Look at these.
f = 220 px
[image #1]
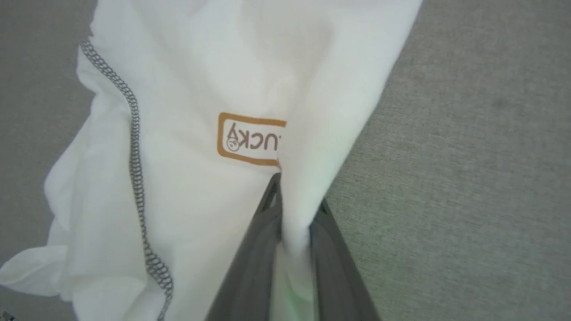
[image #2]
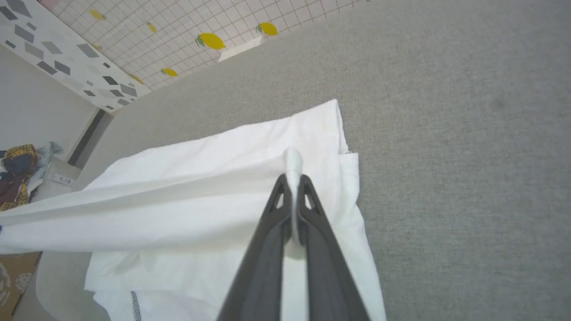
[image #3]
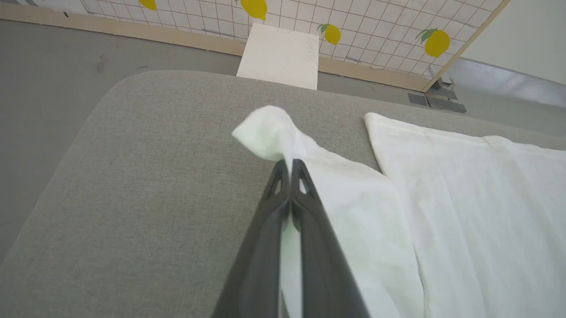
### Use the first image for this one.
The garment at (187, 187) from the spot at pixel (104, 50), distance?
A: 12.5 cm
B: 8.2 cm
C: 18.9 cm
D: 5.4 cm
A

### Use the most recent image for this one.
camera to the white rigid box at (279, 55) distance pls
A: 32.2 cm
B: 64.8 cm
B

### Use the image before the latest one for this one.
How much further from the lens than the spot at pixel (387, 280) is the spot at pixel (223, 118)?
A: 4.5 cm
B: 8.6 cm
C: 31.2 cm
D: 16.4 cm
D

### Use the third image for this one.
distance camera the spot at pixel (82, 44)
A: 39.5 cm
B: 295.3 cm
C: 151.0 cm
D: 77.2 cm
D

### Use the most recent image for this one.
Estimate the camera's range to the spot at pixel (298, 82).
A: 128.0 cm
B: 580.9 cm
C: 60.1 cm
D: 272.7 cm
C

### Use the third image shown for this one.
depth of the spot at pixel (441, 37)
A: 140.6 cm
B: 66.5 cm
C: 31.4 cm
B

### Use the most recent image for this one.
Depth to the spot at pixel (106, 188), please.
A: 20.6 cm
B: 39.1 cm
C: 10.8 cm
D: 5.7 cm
A

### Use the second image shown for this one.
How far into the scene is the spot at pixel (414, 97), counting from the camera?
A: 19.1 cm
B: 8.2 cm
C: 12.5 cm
A

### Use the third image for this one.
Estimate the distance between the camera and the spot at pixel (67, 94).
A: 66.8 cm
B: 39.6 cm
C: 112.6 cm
A

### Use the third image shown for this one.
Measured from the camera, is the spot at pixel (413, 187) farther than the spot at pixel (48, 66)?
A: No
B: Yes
A

